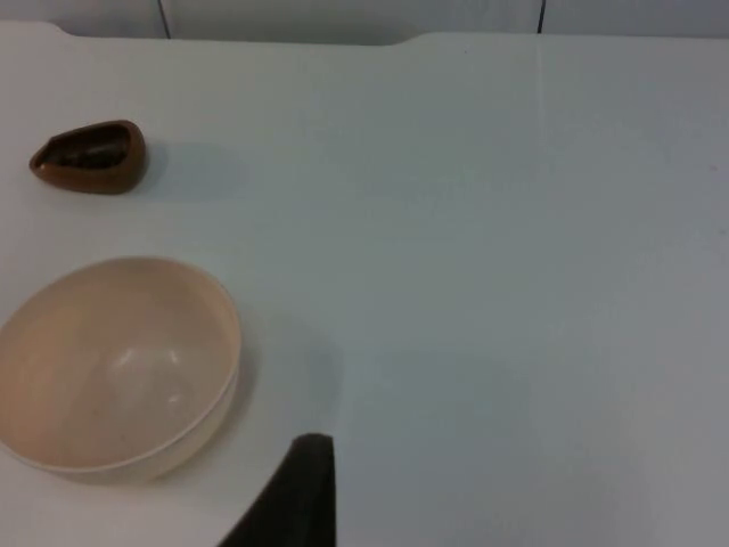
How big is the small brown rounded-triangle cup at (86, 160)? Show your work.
Real size ≈ 9.5 cm
Edges: (30, 166), (145, 154)
Size in pixels = √((145 − 30)² + (166 − 154)²) = 116 px
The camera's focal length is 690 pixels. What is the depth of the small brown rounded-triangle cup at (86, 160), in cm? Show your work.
Depth = focal length × real size / size in pixels = 690 × 9.5 / 116 = 56.5 cm
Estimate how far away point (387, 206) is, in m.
0.561
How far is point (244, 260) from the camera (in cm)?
52.8
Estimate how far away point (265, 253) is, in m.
0.532
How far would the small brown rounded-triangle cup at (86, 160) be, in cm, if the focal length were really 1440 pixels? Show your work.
Depth = focal length × real size / size in pixels = 1440 × 9.5 / 116 = 117.9 cm
